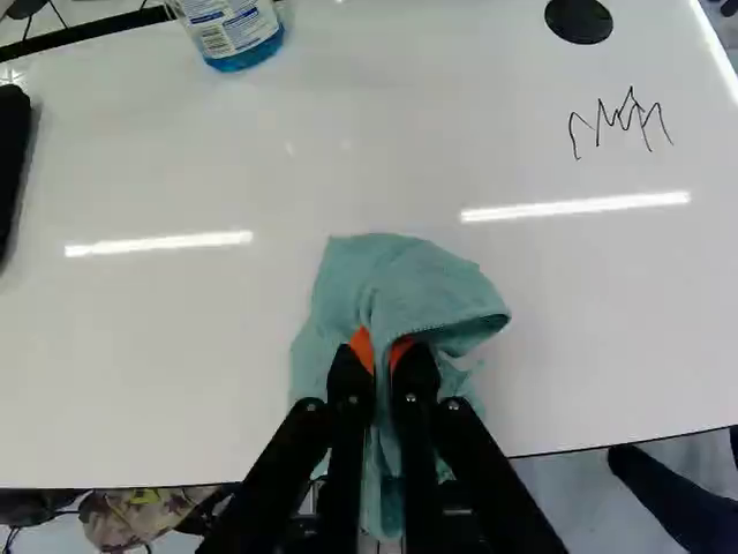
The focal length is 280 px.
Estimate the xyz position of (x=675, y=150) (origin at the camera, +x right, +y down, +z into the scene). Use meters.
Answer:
(0.345, -0.159, 0.310)

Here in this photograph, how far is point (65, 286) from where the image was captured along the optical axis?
304 millimetres

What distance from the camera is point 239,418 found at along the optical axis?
252 millimetres

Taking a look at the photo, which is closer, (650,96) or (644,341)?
(644,341)

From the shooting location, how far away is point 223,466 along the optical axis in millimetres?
243

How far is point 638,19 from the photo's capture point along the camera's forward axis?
13.61 inches

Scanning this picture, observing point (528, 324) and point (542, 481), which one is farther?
point (542, 481)

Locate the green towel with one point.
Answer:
(403, 271)

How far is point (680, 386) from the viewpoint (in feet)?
0.82

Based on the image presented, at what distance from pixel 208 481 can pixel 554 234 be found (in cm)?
41.7

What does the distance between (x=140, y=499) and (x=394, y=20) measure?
1348 mm

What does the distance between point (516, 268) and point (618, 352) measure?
0.402ft

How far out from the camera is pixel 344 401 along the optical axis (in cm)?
12.3

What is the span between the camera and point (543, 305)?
0.28 meters

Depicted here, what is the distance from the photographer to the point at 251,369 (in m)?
0.27

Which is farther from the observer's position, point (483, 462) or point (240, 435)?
point (240, 435)

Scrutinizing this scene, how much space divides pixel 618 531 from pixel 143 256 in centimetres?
147.6

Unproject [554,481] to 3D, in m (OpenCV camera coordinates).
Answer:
(0.589, 0.656, 0.914)
